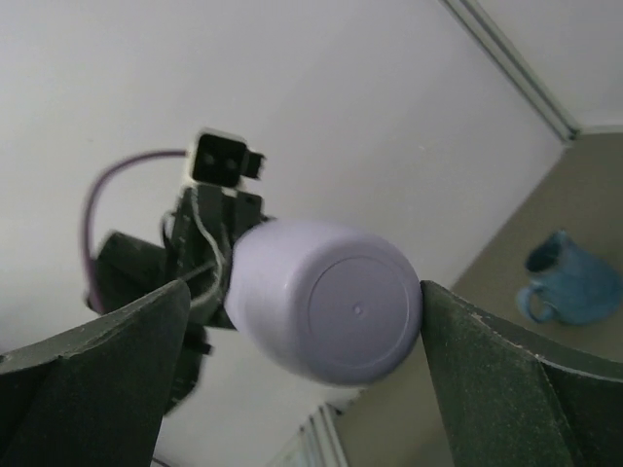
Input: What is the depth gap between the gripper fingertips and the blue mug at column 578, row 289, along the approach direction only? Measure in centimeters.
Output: The blue mug at column 578, row 289 is 15.7 centimeters ahead.
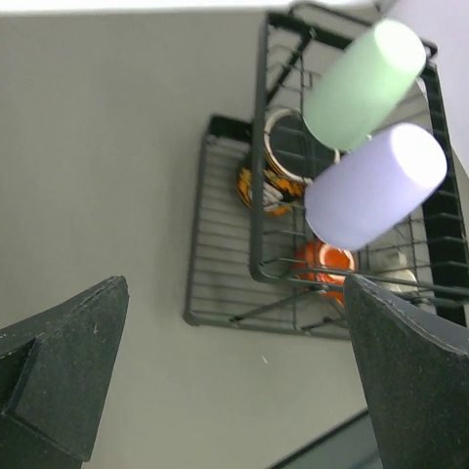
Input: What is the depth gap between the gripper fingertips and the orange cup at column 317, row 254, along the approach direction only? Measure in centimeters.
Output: The orange cup at column 317, row 254 is 21.4 centimeters ahead.
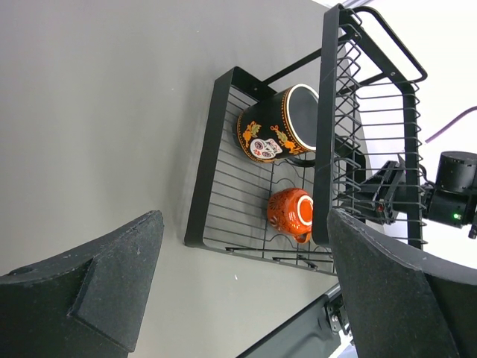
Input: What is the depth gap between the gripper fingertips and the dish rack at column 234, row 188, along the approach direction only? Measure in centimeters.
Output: The dish rack at column 234, row 188 is 21.6 centimeters ahead.
